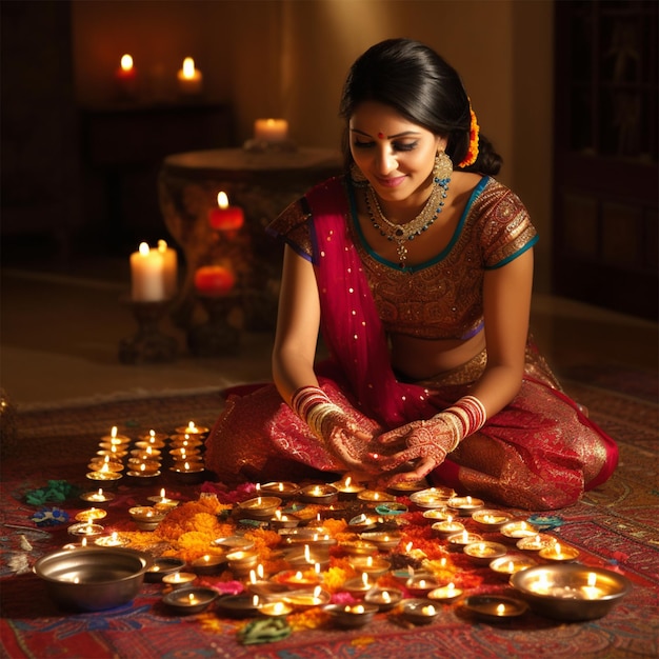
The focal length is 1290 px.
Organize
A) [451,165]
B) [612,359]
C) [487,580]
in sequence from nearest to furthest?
[487,580]
[451,165]
[612,359]

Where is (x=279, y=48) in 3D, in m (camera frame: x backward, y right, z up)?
(-7.19, -0.28, 1.57)

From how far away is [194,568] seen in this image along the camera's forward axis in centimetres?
238

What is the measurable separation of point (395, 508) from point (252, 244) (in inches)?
94.1

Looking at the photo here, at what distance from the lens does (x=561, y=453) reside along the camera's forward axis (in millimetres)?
2836

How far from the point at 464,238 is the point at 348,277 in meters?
0.28

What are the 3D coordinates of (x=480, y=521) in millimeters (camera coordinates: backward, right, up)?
(-2627, 308, -392)

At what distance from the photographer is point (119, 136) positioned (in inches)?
275

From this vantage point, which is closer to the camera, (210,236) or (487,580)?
(487,580)

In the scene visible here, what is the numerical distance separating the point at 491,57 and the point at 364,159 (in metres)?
3.23

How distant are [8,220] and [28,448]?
341 centimetres

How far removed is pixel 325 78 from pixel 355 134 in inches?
165

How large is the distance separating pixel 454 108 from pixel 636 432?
48.8 inches

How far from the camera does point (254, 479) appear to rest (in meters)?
3.02

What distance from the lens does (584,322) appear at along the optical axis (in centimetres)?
524

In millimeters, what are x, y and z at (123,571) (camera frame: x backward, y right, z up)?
(-2281, -365, -428)

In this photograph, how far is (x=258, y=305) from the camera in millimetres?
5082

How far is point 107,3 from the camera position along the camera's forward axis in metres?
7.23

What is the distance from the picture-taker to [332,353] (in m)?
3.09

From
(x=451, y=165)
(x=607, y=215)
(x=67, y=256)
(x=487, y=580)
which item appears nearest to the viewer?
(x=487, y=580)

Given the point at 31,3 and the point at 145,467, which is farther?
the point at 31,3

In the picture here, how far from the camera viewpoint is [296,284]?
2.92 metres
